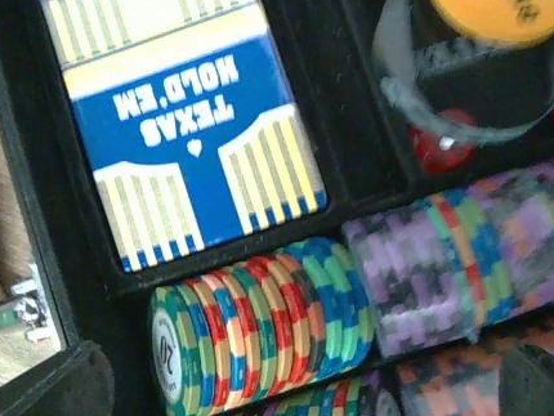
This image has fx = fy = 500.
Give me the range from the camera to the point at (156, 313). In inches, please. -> I'd say 6.1 inches.
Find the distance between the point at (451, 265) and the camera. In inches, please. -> It's roughly 4.9 inches from the lens.
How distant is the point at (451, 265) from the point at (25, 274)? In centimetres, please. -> Approximately 14.4 centimetres.
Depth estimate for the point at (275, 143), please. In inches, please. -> Looks like 6.0 inches.
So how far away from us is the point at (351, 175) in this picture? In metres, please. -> Close to 0.168 metres.
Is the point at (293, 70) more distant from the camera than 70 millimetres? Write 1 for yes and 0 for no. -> 1
